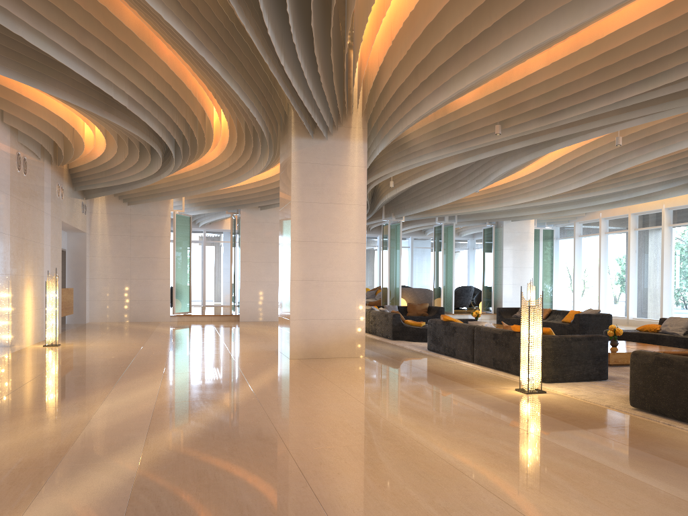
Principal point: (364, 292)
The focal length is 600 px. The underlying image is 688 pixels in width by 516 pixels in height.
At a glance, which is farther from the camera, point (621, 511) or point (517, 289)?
point (517, 289)

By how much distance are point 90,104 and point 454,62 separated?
4895 millimetres

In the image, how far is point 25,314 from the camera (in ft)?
35.1

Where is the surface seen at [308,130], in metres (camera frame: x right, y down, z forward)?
(-0.84, -2.45, 8.99)

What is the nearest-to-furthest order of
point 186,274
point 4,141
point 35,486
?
point 35,486, point 4,141, point 186,274

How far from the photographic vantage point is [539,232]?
72.8 ft

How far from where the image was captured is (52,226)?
12840 mm

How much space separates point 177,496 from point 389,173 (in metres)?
9.76

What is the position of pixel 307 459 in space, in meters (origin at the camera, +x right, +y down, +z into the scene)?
(-0.39, 1.14, 4.05)

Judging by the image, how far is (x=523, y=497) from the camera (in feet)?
11.0

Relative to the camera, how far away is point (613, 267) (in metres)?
19.6

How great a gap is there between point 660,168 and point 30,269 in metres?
12.7

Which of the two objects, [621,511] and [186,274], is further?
[186,274]

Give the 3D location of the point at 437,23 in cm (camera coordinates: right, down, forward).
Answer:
(77, -285, 631)

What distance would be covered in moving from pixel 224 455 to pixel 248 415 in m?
1.27

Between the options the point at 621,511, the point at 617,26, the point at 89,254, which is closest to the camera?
the point at 621,511

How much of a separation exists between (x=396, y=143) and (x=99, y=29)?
616 centimetres

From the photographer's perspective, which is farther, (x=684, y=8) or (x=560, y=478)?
(x=684, y=8)

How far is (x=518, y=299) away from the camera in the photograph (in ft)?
70.3

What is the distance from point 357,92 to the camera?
9.71 meters

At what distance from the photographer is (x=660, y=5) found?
5.78 meters

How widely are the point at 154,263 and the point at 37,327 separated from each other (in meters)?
6.74

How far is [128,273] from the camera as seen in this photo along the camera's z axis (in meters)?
18.0
